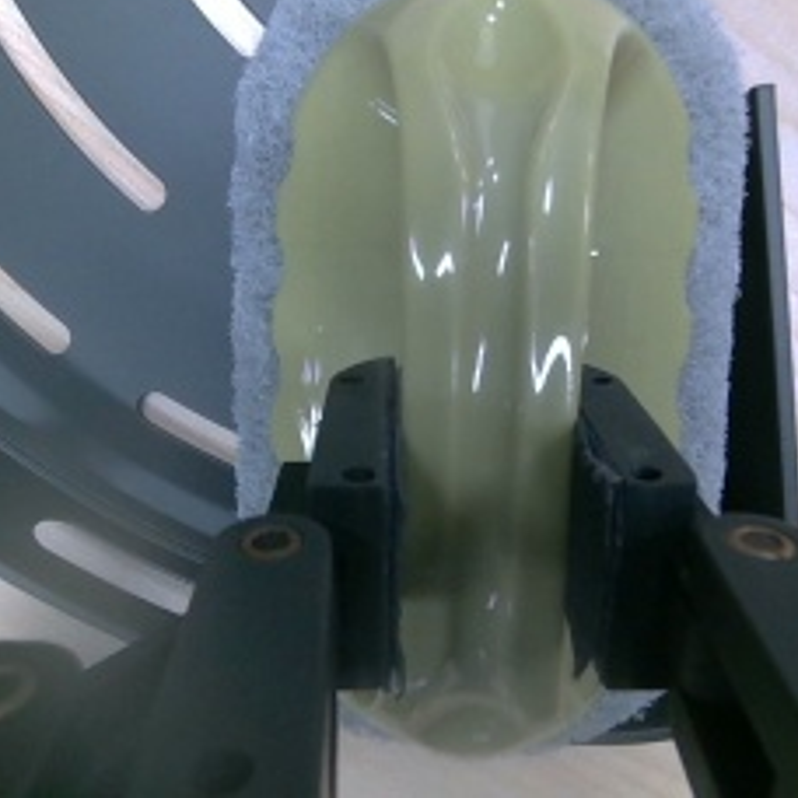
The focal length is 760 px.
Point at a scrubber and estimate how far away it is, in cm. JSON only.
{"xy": [491, 124], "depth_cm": 8.4}
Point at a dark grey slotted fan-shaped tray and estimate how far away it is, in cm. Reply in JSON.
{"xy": [75, 463], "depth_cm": 18.2}
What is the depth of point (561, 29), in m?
0.084
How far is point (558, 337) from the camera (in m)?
0.086
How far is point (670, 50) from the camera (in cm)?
10.1
